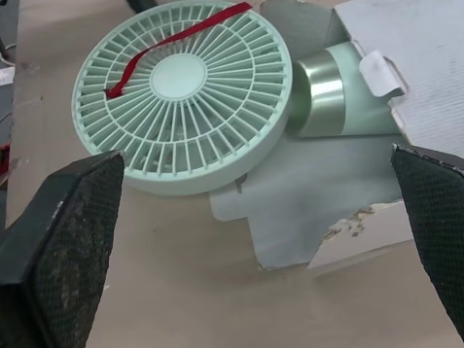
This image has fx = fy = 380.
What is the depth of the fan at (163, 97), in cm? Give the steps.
Physical span ≈ 13.0 cm
Opposite edges: (73, 97), (288, 97)
Apparent span = 288 - 73 = 215 px
Distance from the camera = focal length × physical span / apparent span = 380 × 13.0 / 215 = 23.0 cm
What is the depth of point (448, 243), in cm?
7.5
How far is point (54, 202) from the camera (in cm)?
6.7
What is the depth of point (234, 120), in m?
0.206
